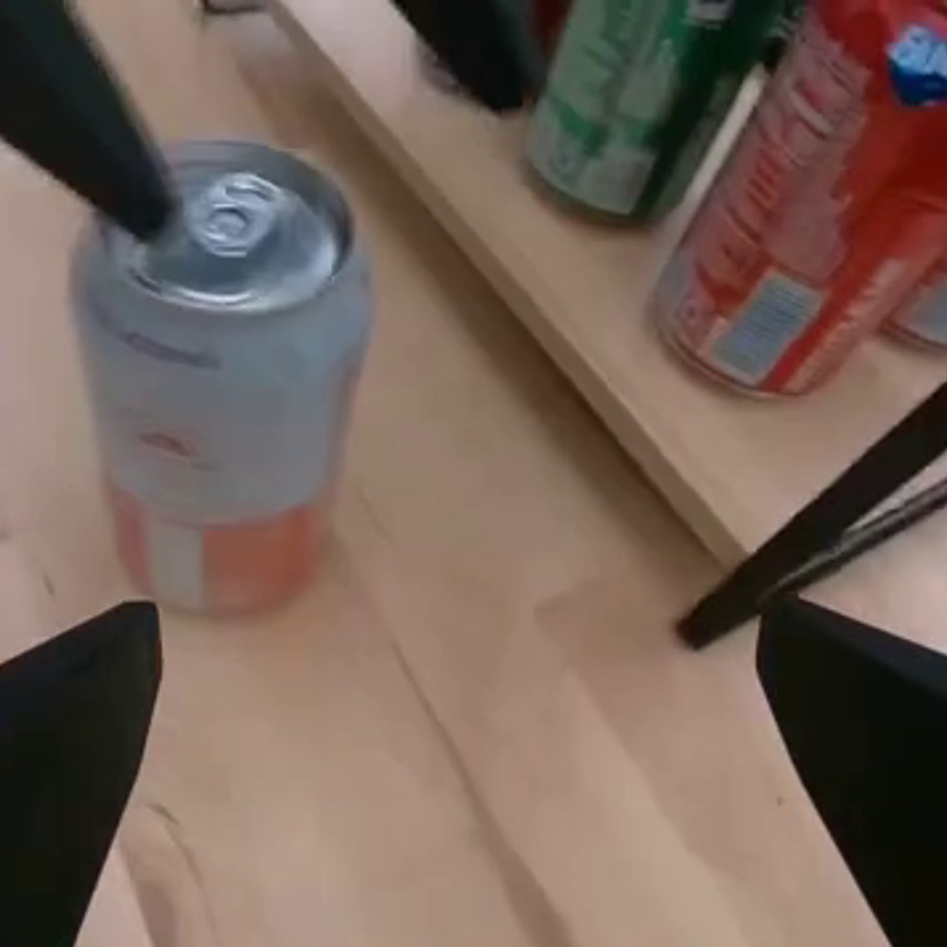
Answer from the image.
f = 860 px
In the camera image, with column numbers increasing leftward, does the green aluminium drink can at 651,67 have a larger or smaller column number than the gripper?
Smaller.
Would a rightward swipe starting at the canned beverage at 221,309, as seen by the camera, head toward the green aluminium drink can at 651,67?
Yes.
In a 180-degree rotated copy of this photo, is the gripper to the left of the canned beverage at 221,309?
Yes.
